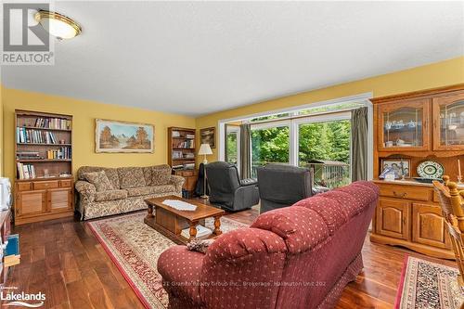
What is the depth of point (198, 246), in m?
1.343
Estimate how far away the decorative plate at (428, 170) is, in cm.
278.5
